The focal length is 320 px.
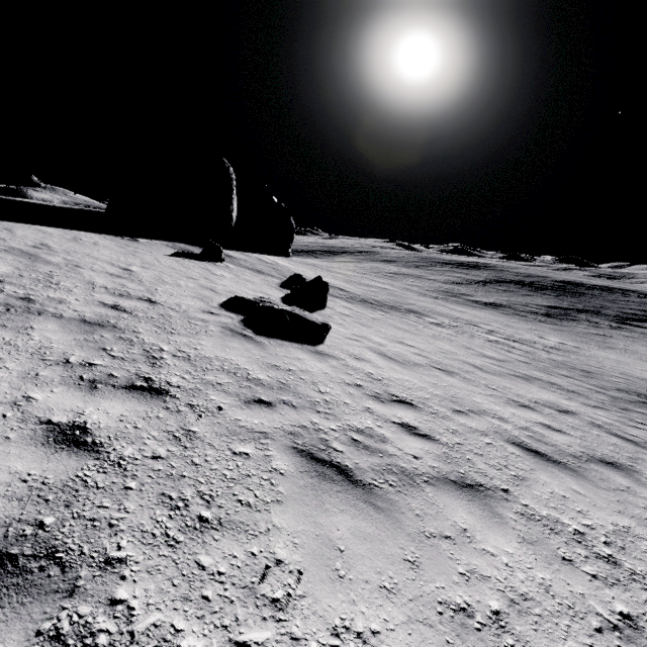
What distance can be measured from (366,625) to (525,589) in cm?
155

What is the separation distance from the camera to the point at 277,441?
11.9 feet

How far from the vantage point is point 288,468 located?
127 inches

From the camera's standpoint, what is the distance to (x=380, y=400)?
5691mm

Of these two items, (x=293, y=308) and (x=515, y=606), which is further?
(x=293, y=308)

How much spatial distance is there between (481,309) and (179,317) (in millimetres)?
28490

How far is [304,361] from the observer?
21.3 ft

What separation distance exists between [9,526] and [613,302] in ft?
180

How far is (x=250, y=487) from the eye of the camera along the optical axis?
2842 millimetres

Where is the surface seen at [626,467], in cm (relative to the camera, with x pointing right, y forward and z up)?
(563, 601, -268)

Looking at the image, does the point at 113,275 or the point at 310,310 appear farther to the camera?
the point at 310,310

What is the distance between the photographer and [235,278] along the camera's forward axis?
553 inches

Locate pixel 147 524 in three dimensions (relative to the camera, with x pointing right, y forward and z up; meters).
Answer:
(-1.23, 2.26, -1.40)

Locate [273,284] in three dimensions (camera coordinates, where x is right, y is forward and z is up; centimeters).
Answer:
(-251, 1622, 195)

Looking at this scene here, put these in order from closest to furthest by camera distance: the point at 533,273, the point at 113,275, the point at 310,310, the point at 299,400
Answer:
the point at 299,400 → the point at 113,275 → the point at 310,310 → the point at 533,273

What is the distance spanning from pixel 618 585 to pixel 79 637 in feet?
14.1

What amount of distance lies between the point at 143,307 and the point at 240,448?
476 cm

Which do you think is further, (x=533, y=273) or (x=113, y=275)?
(x=533, y=273)

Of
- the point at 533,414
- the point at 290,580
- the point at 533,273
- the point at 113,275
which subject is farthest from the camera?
the point at 533,273

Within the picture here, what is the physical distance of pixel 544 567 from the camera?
2971 millimetres

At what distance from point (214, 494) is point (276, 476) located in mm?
609

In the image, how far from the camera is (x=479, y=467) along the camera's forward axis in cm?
444

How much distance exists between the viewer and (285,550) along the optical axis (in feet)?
7.76
